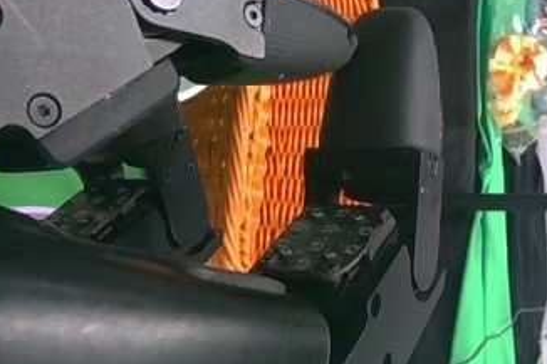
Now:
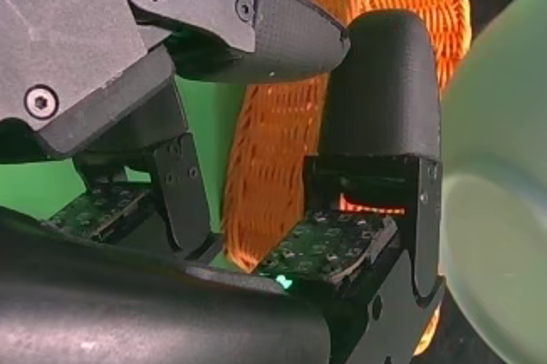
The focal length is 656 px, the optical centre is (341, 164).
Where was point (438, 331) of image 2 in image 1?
hidden
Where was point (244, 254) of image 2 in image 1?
hidden
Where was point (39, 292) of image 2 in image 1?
on the gripper
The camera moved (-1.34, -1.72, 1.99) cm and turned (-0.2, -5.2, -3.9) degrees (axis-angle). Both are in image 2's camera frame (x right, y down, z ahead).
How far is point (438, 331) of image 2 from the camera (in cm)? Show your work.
In image 1: hidden, so can't triangulate
Estimated depth: about 88.5 cm
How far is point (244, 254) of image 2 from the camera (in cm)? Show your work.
In image 1: hidden, so can't triangulate
Estimated depth: about 36.4 cm
